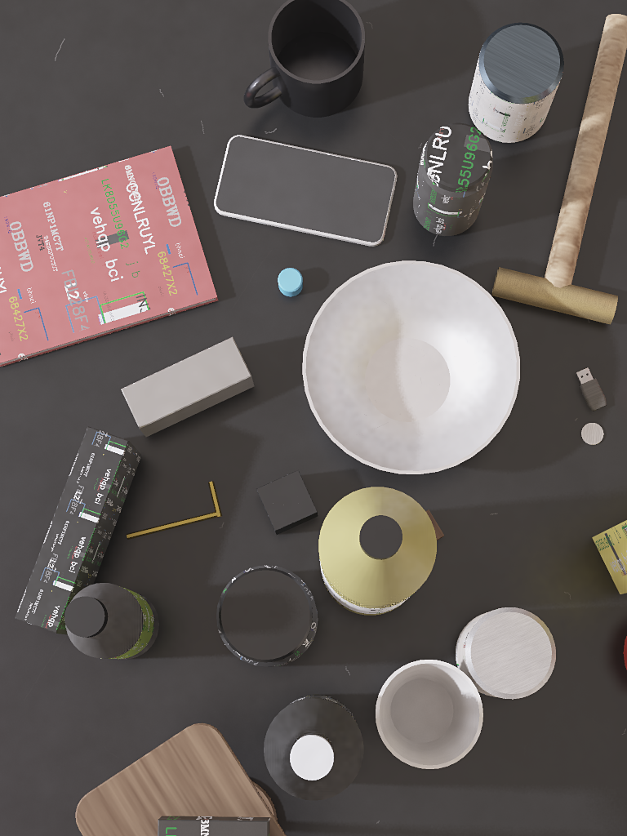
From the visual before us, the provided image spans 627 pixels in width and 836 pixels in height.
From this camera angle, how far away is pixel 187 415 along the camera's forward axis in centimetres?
139.7

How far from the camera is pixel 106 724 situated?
136.7 cm

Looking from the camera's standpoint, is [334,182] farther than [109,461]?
Yes

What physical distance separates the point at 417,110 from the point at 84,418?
42.1 centimetres

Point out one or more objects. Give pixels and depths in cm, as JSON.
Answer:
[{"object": "block", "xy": [188, 387], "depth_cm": 136.2}, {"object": "cup", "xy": [429, 714], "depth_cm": 136.1}]

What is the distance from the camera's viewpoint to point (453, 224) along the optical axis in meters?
1.389

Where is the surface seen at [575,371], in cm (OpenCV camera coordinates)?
(23.8, -4.3, 141.3)

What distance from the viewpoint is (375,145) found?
144.9cm

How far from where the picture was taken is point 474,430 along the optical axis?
4.499 feet

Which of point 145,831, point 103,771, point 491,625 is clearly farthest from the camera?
point 103,771

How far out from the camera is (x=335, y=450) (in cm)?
140.4

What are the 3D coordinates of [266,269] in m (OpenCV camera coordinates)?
(-0.043, -0.136, 1.431)

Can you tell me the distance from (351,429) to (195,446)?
0.470 ft

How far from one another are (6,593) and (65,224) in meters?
0.339

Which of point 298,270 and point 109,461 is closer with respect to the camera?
point 109,461

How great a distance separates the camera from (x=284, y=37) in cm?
144.3

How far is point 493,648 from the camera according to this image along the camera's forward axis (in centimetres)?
126.5

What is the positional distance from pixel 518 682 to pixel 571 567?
16.1 cm
